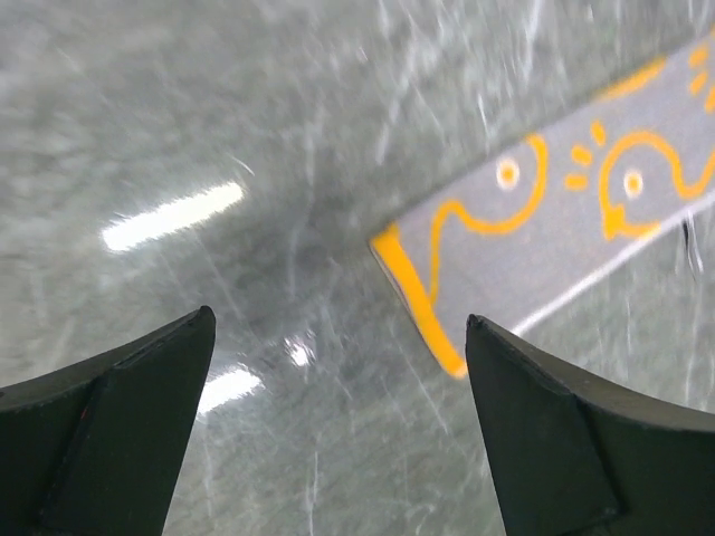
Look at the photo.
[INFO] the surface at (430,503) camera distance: 321 mm
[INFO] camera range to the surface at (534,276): 319 mm
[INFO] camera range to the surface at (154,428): 107 mm
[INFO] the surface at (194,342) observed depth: 132 mm
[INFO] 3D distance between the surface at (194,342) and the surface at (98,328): 155 mm
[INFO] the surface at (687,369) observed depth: 375 mm
